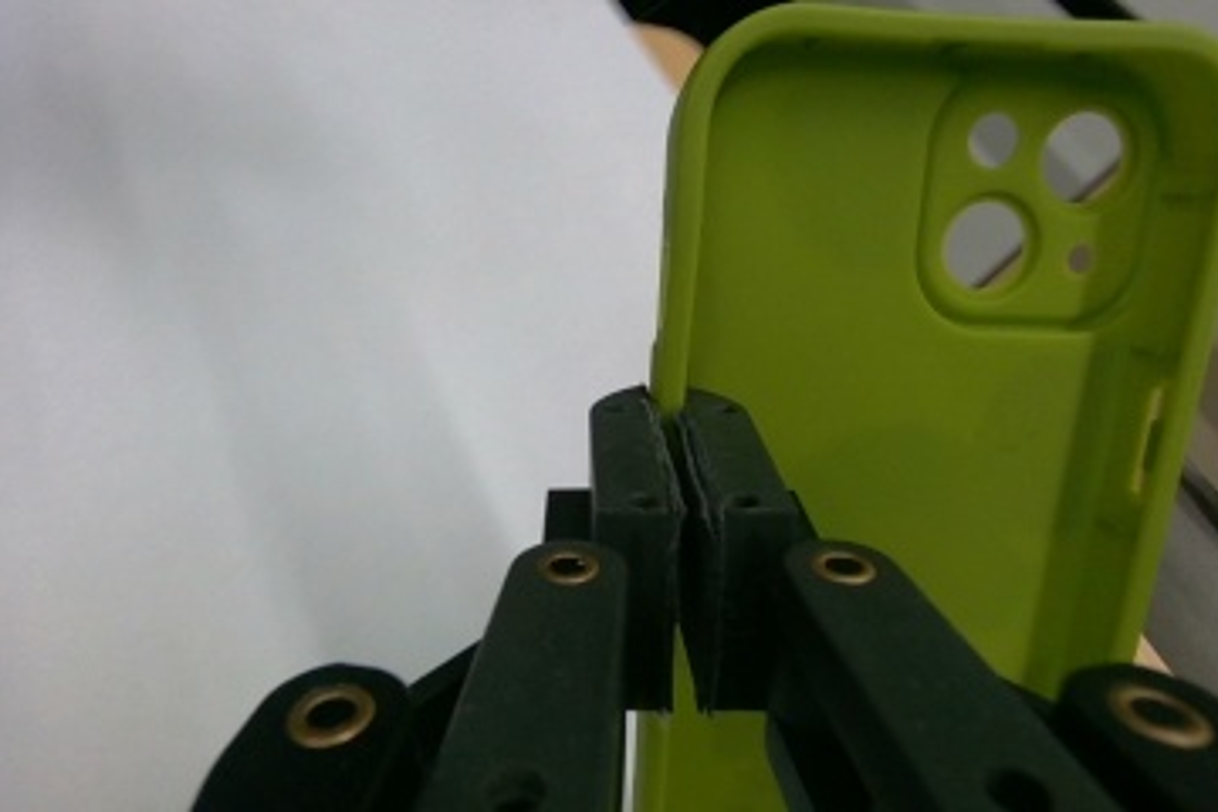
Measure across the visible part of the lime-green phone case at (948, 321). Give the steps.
True span ≈ 7.4 cm
Endpoints: (669, 254), (1199, 381)
Apparent span = √((1199 − 669)² + (381 − 254)²) = 545 px
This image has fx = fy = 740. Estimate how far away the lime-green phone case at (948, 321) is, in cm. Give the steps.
Depth = focal length × true span / apparent span = 740 × 7.4 / 545 = 10.0 cm
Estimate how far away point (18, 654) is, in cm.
17.2
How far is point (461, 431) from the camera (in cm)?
26.0
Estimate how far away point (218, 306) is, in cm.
24.8
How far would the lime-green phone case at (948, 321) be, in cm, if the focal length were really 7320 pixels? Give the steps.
Depth = focal length × true span / apparent span = 7320 × 7.4 / 545 = 99.4 cm
